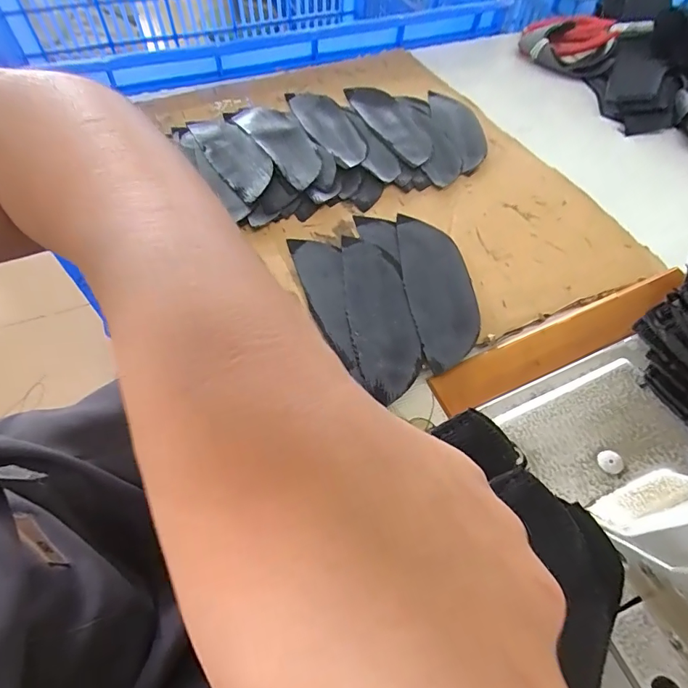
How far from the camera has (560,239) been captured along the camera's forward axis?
336 millimetres

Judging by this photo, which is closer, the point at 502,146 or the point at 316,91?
the point at 502,146

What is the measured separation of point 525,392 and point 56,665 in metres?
0.330

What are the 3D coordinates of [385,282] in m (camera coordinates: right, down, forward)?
(0.029, -0.044, 0.305)

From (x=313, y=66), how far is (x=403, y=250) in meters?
0.329

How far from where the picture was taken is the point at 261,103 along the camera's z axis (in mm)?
431

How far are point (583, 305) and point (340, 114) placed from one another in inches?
11.35

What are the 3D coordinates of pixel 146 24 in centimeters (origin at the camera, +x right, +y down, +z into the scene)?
(-39.3, -63.6, 84.8)

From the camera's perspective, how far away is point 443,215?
347mm

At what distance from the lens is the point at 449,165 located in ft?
1.256

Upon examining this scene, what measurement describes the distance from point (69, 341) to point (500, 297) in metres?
1.290

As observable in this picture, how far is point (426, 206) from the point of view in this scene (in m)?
0.355

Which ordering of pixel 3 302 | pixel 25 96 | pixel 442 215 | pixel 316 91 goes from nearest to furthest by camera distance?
pixel 25 96 < pixel 442 215 < pixel 316 91 < pixel 3 302

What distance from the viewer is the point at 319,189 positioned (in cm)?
35.4

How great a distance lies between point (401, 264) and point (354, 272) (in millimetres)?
35

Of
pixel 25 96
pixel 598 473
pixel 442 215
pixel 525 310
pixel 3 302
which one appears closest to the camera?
pixel 25 96

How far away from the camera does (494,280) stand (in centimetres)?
31.2

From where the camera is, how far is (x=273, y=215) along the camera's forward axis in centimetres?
34.1

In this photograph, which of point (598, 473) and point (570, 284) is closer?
point (598, 473)

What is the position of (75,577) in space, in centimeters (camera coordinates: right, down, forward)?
(-19.6, 17.0, 31.2)

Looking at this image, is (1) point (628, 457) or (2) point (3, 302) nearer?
(1) point (628, 457)

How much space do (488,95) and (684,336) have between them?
1.362ft

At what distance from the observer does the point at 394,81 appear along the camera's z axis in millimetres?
492
